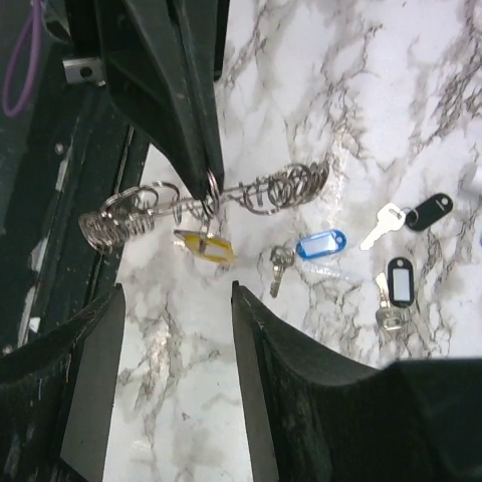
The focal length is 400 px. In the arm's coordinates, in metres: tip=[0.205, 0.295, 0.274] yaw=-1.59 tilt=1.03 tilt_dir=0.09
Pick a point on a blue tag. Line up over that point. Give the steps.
Blue tag: pixel (325, 243)
Where the gripper would land: (231, 299)
Error right in the image: about 0.095 m
Error up in the image: about 0.054 m
Image right, in the arm's axes = (cos(yaw), sin(yaw)) = (cos(-1.59), sin(-1.59)) = (-0.019, -1.000)
Image up, in the arm's axes = (-sin(yaw), cos(yaw)) = (1.000, -0.019)
Move = error right * image right + error up * image up = 0.095 * (-0.019, -1.000) + 0.054 * (1.000, -0.019) = (0.052, -0.096) m
Target = tip + move = (0.205, 0.295) + (0.052, -0.096) = (0.257, 0.199) m
Length of the move = sqrt(0.052^2 + (-0.096)^2) = 0.109 m
Lined up before the move (within 0.02 m)? 0.109 >= 0.02, so no
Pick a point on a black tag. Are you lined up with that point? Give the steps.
Black tag: pixel (439, 205)
Where the gripper would land: (231, 299)
Error right in the image: about 0.202 m
Error up in the image: about 0.087 m
Image right, in the arm's axes = (cos(yaw), sin(yaw)) = (cos(-1.59), sin(-1.59)) = (-0.019, -1.000)
Image up, in the arm's axes = (-sin(yaw), cos(yaw)) = (1.000, -0.019)
Move = error right * image right + error up * image up = 0.202 * (-0.019, -1.000) + 0.087 * (1.000, -0.019) = (0.083, -0.204) m
Target = tip + move = (0.205, 0.295) + (0.083, -0.204) = (0.288, 0.091) m
Length of the move = sqrt(0.083^2 + (-0.204)^2) = 0.220 m
Lined up (within 0.02 m)? 0.220 >= 0.02, so no
